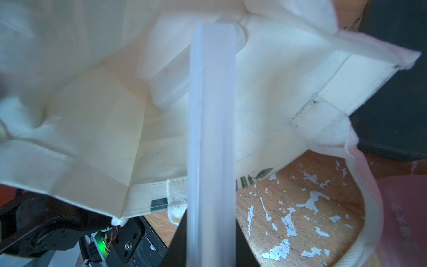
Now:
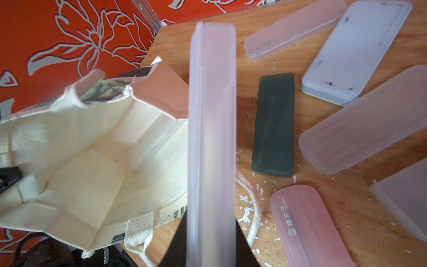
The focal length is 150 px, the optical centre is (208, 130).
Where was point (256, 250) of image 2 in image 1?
[326, 252]
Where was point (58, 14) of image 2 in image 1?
out of view
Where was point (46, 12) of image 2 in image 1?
out of view
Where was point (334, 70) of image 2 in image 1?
out of view
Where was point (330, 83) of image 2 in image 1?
out of view
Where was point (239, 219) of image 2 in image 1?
[301, 205]
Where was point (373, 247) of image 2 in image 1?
out of view
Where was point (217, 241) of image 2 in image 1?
moved
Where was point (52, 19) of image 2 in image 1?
out of view
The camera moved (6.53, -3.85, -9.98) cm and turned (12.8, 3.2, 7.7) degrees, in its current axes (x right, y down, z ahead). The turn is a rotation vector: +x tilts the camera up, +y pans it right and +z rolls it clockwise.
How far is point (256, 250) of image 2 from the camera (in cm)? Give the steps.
Same point in image 1: (326, 252)
Lens distortion: small, but non-square pixels can throw off triangulation
Depth ≈ 24.8 cm
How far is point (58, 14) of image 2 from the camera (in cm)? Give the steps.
Same point in image 1: out of view, so can't triangulate
Depth ≈ 45.5 cm
